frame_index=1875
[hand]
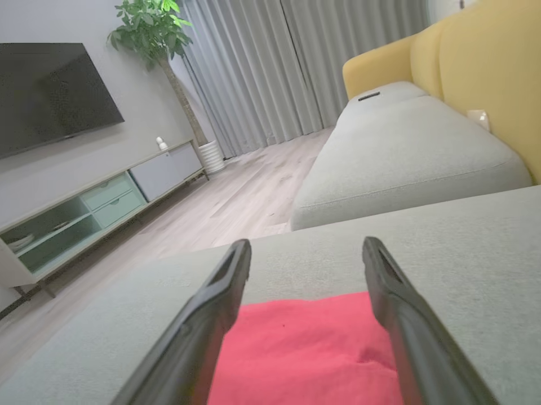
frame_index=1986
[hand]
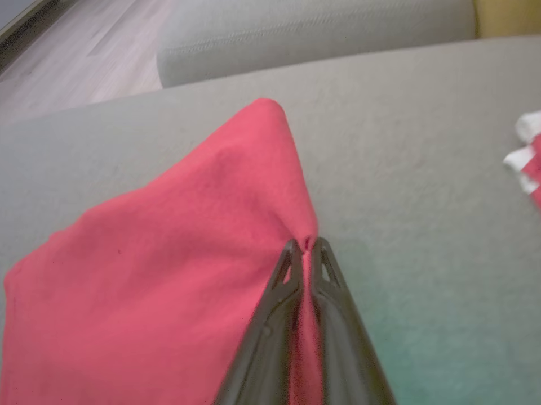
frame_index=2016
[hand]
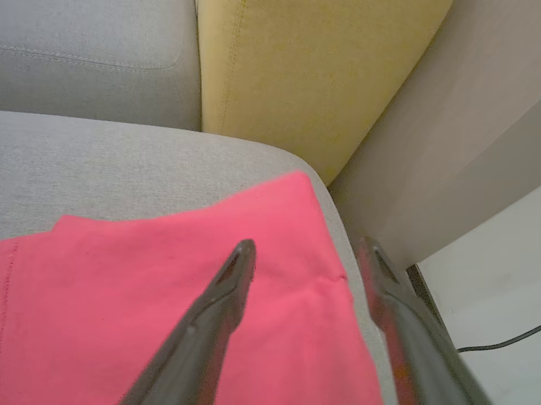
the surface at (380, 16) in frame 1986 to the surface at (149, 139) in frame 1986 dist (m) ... 0.37
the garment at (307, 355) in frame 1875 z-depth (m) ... 0.21
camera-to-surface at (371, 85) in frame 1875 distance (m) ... 2.64
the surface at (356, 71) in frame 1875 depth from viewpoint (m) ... 2.65
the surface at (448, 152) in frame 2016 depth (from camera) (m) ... 0.39
